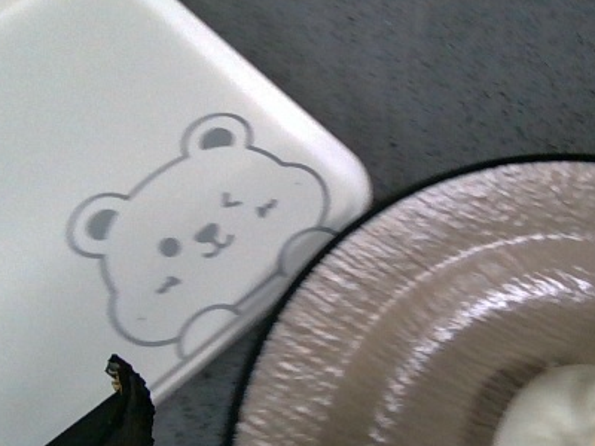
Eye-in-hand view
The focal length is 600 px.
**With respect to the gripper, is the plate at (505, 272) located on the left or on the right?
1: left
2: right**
2

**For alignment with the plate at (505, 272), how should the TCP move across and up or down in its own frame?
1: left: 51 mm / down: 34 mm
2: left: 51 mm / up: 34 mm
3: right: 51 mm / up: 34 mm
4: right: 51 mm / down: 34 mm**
4

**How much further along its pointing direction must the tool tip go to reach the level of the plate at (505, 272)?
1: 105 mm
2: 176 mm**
1

